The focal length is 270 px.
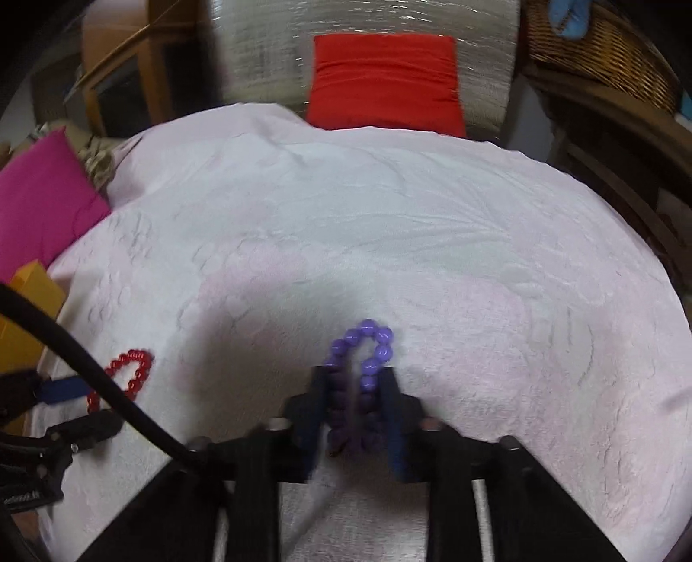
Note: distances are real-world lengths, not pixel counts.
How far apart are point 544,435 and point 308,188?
0.933 ft

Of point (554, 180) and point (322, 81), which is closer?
point (554, 180)

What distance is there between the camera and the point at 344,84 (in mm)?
501

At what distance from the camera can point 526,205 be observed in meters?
0.242

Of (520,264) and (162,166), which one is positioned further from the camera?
(162,166)

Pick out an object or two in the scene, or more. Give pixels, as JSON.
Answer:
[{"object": "magenta cushion", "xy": [43, 202]}]

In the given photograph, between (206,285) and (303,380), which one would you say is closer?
(303,380)

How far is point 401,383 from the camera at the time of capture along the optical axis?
0.413ft

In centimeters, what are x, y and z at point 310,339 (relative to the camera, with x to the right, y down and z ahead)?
(-2.2, 1.9, 14.3)

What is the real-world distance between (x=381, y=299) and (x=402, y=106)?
0.597 m

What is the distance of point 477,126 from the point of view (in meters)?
0.659

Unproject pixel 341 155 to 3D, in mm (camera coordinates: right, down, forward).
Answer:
(-11, -194, 308)

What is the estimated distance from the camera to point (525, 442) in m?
0.101

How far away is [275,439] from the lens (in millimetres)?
71

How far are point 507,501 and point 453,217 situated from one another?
0.216m

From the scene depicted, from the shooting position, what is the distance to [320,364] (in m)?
0.134

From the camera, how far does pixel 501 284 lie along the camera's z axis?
15.8 centimetres

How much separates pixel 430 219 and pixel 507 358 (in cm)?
13.1
